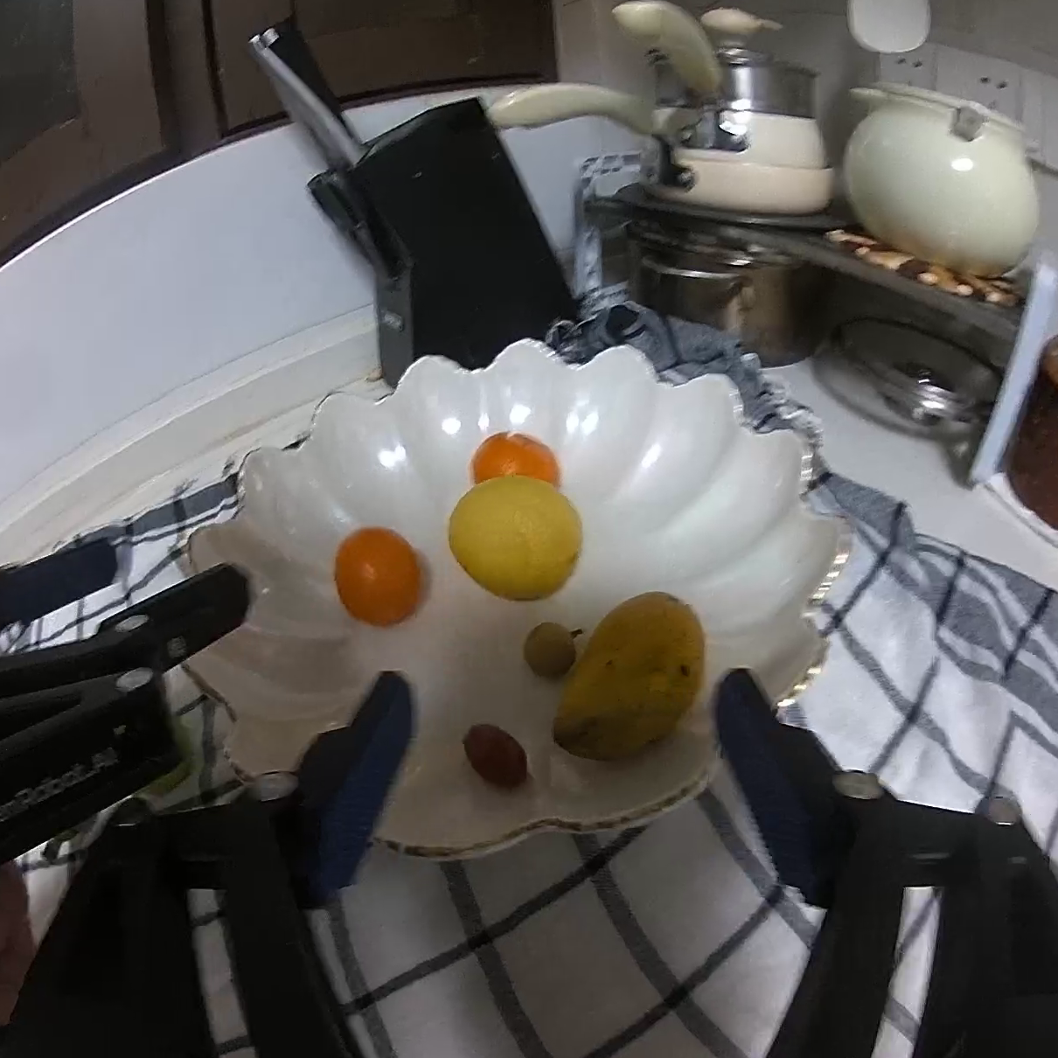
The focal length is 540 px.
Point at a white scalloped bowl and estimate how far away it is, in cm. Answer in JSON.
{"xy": [688, 503], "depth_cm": 28.1}
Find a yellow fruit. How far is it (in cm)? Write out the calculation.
Location: (513, 530)
Edge pixels: (470, 489), (564, 583)
Apparent size = √((564 - 470)² + (583 - 489)²) = 133 px
Physical size ≈ 5.9 cm
Distance = focal length · physical size / apparent size = 540 · 5.9 / 133 = 24.0 cm
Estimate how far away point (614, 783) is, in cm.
15.6
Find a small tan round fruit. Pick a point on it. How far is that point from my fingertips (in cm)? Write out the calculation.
Where the fingertips would meet: at (567, 682), depth ≈ 12.9 cm
Small tan round fruit: at (547, 649), depth ≈ 21.6 cm
Ahead = object depth - fingertip depth = 21.6 - 12.9 = 8.7 cm
Right of the fingertips ≈ -0.7 cm
Down from the fingertips ≈ 1.0 cm
Straight-line distance = √(ahead² + right² + down²) = √(8.7² + (-0.7)² + 1.0²) = 8.8 cm
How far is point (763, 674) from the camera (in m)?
0.17
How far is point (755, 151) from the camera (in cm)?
31.5
